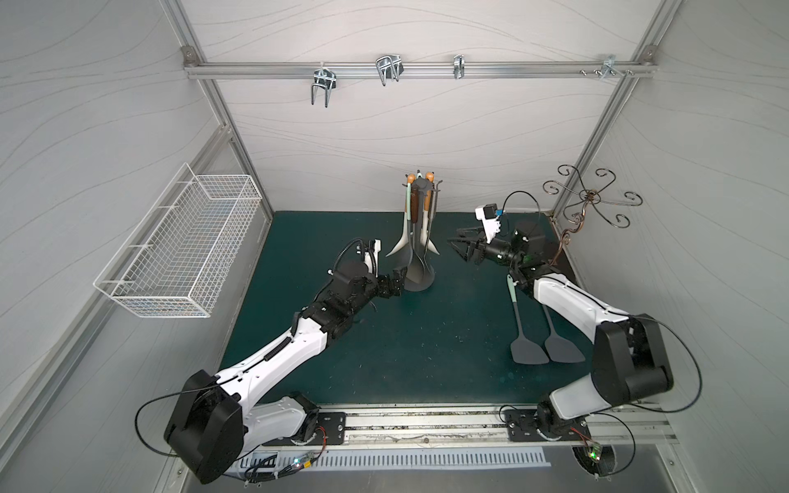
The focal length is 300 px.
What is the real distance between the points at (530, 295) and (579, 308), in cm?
13.1
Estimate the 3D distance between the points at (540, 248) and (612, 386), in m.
0.29
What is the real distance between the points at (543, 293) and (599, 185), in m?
0.45
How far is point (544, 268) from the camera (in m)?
0.67
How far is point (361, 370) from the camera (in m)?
0.85
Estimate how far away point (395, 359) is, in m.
0.86
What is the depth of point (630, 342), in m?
0.50
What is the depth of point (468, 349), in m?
0.89
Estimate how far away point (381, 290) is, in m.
0.72
